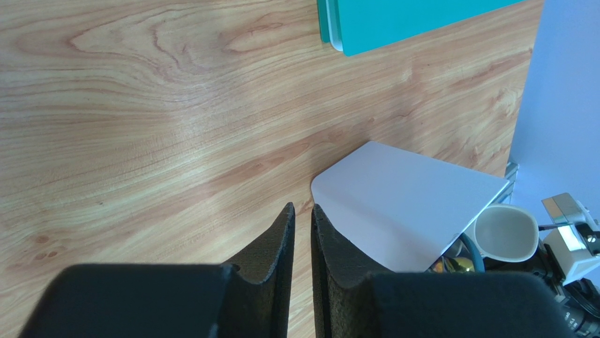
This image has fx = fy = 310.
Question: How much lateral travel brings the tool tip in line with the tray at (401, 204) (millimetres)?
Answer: 74 to the right

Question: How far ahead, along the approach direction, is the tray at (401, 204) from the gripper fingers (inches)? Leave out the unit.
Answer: 1.9

